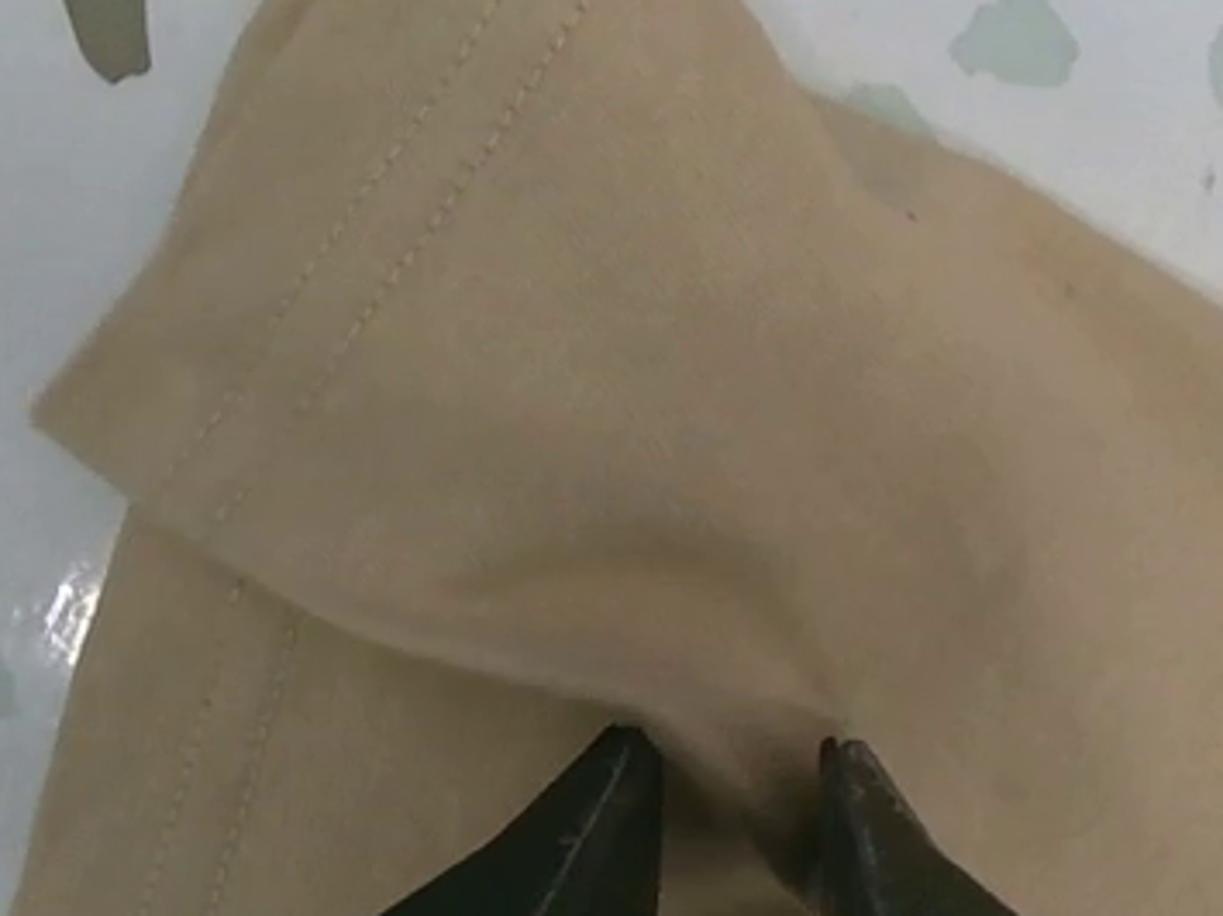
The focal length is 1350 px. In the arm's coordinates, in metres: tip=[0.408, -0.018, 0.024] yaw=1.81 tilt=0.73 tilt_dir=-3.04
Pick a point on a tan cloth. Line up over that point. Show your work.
Tan cloth: at (563, 377)
Spot straight below the gripper: (725, 725)
Error right in the picture ≈ -0.018 m
Error up in the picture ≈ 0.043 m
Picture right, in the arm's axes = (cos(yaw), sin(yaw)) = (cos(1.81), sin(1.81)) = (-0.237, 0.972)
Picture up, in the arm's axes = (-sin(yaw), cos(yaw)) = (-0.972, -0.237)
Move = error right × picture right + error up × picture up = -0.018 × (-0.237, 0.972) + 0.043 × (-0.972, -0.237) = (-0.038, -0.028) m
Target = tip + move = (0.408, -0.018) + (-0.038, -0.028) = (0.370, -0.046) m
Length of the move = √((-0.038)² + (-0.028)²) = 0.047 m
Lined up before the move (within 0.02 m)? 0.047 ≥ 0.02, so no
